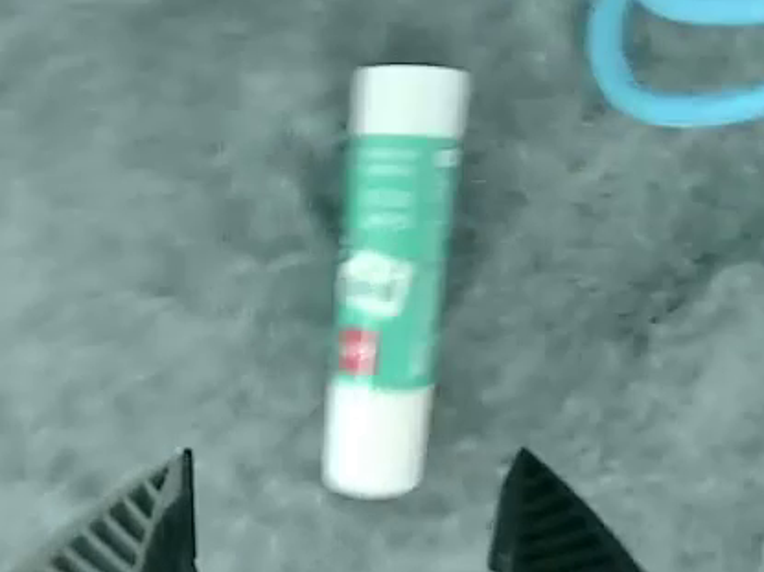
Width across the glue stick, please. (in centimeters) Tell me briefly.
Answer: Probably around 2.1 centimetres.
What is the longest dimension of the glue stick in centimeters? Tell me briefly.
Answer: Around 8.3 centimetres, longest side.
